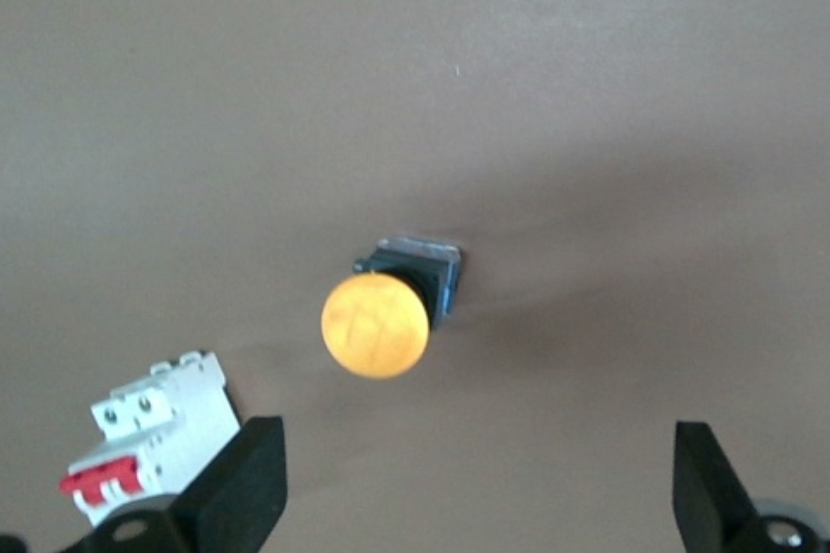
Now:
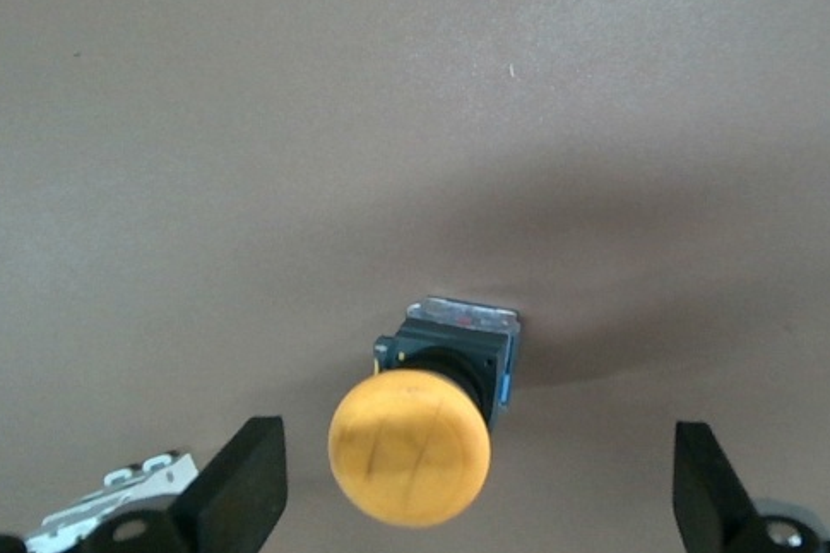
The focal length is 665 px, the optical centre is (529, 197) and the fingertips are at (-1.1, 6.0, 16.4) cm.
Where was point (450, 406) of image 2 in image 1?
[402, 297]
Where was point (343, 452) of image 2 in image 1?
[331, 327]
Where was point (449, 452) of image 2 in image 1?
[401, 326]
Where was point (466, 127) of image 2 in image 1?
[424, 111]
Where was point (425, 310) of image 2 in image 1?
[391, 244]
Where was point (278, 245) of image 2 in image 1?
[283, 196]
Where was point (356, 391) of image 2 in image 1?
[340, 286]
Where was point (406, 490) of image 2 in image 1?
[372, 351]
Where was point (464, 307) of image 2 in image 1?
[421, 243]
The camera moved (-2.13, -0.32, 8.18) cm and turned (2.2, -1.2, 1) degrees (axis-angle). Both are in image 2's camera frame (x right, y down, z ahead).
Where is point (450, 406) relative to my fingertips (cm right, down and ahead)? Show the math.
In image 1: (402, 297)
Lens distortion: small
Corrected for the turn = (402, 297) rotated by (-2.2, 1.2, -1) degrees = (418, 325)
Parallax in y = 325 - 406 = -81 px
Pixels from centre = 325 - 197 = 128 px
Depth = (focal length * move down - pixels from centre * move ahead) / parallax = (665 * (-0.32) - 128 * 8.18) / (-81) = (-212.8 - 1047.04) / (-81) = -1259.84 / (-81) = 15.6 cm
Right of the camera = (x - centre x) * depth / focal length = (450 - 529) * 15.6 / 665 = -1.9 cm
Down from the camera = (y - centre y) * depth / focal length = (406 - 197) * 15.6 / 665 = 4.9 cm
Offset = (right, down, depth) - fingertips = (-1.9, 4.9, 15.6) - (-1.1, 6.0, 16.4) = (-0.8, -1.1, -0.8) cm
Between the fingers? maybe
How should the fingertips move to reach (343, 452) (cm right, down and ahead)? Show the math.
In image 1: (331, 327)
Lens distortion: small
Corrected for the turn = (331, 327) rotated by (-2.2, 1.2, -1) degrees = (347, 356)
Parallax in y = 356 - 452 = -96 px
Pixels from centre = 356 - 197 = 159 px
Depth = (focal length * move down - pixels from centre * move ahead) / parallax = (665 * (-0.32) - 159 * 8.18) / (-96) = (-212.8 - 1300.62) / (-96) = -1513.42 / (-96) = 15.8 cm
Right of the camera = (x - centre x) * depth / focal length = (343 - 529) * 15.8 / 665 = -4.4 cm
Down from the camera = (y - centre y) * depth / focal length = (452 - 197) * 15.8 / 665 = 6.1 cm
Offset = (right, down, depth) - fingertips = (-4.4, 6.1, 15.8) - (-1.1, 6.0, 16.4) = (-3.3, 0.1, -0.6) cm
Between the fingers? maybe
